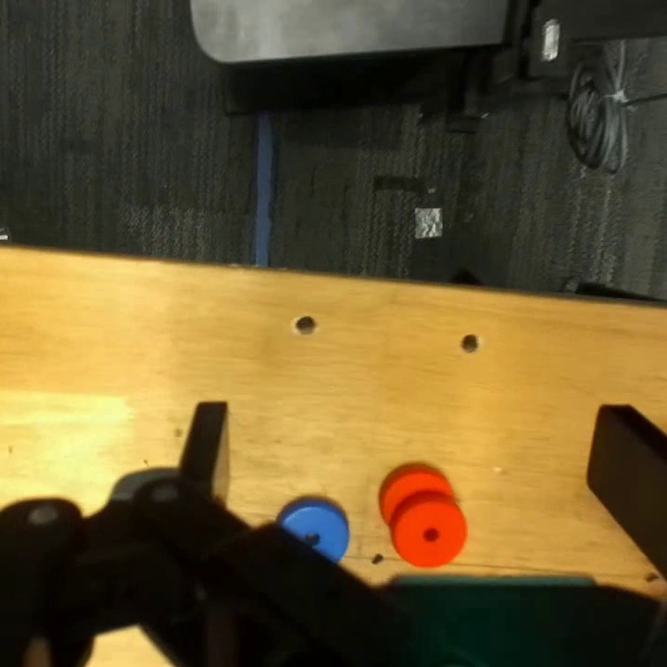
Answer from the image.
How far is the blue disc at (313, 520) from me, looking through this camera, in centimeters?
32.8 centimeters
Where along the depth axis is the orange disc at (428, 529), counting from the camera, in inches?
12.9 inches
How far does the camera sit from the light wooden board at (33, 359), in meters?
0.320 meters
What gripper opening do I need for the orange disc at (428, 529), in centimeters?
3.6 centimeters
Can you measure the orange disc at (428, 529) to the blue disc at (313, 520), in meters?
0.055 meters
